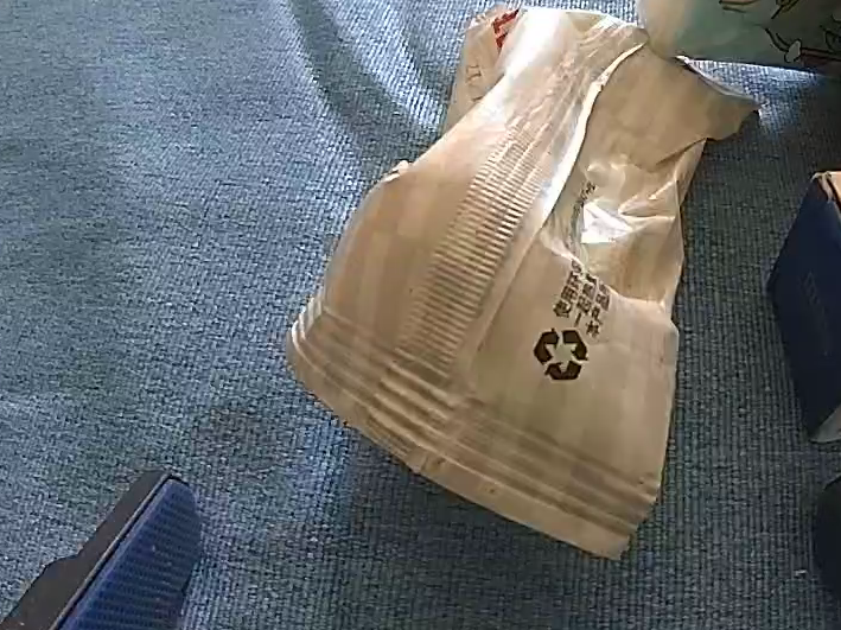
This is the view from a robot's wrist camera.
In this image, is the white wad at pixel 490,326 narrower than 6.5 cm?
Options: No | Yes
Yes
